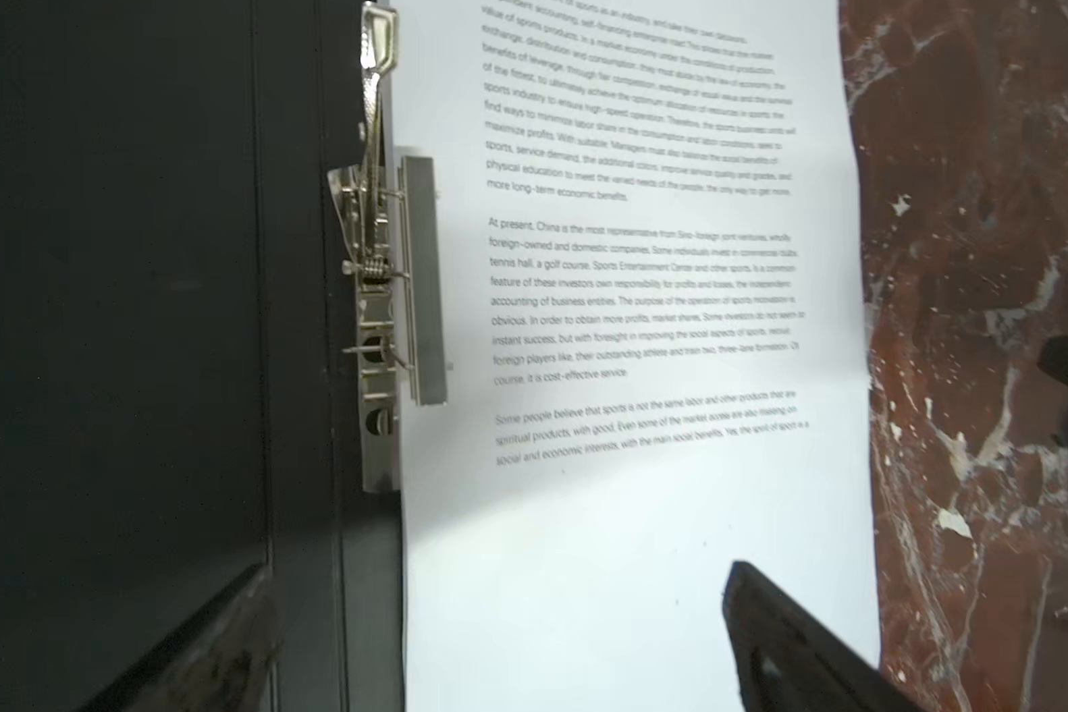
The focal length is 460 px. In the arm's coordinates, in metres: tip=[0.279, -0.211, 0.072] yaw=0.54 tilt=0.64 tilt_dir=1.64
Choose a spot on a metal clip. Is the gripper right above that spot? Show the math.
Metal clip: pixel (375, 280)
Where the gripper would land: (437, 515)
Gap right in the image ≈ -0.022 m
Gap up in the image ≈ 0.073 m
Image right, in the arm's axes = (cos(yaw), sin(yaw)) = (cos(0.54), sin(0.54)) = (0.858, 0.514)
Image up, in the arm's axes = (-sin(yaw), cos(yaw)) = (-0.514, 0.858)
Move = gap right · image right + gap up · image up = -0.022 · (0.858, 0.514) + 0.073 · (-0.514, 0.858) = (-0.056, 0.051) m
New position = tip + move = (0.279, -0.211) + (-0.056, 0.051) = (0.223, -0.160) m
Distance to move = √((-0.056)² + 0.051²) = 0.076 m
Lined up (within 0.02 m)? 0.076 ≥ 0.02, so no
